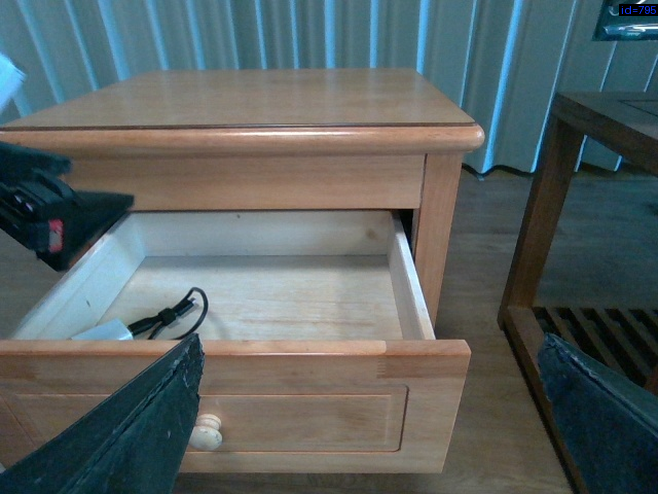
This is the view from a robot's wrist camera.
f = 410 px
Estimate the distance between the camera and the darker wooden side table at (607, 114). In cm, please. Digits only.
52.1

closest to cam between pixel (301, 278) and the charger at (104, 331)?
charger at (104, 331)

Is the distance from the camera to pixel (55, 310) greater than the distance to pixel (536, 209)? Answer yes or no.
No

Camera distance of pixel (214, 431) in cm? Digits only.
28.8

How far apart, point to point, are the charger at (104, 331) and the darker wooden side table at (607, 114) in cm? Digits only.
64.3

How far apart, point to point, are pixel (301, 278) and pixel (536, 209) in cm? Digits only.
45.9

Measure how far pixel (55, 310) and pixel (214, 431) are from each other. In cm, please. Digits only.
20.6

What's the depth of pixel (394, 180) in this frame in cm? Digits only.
41.9

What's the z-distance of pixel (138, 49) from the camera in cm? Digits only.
144.8

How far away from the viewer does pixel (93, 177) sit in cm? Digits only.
41.9

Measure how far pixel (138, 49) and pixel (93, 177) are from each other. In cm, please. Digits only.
129.1

